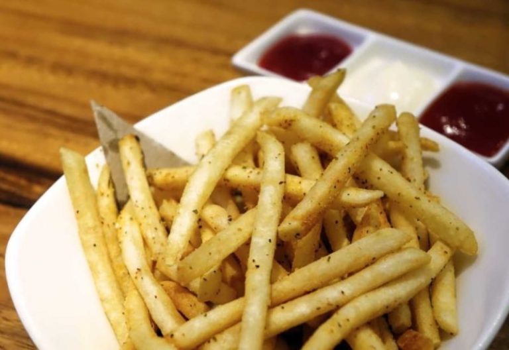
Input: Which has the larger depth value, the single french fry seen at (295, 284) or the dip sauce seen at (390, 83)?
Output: the dip sauce
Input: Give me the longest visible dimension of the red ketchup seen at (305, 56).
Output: 48 mm
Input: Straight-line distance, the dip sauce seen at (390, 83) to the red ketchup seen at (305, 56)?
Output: 48 mm
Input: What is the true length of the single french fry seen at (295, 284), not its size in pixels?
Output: 75 mm
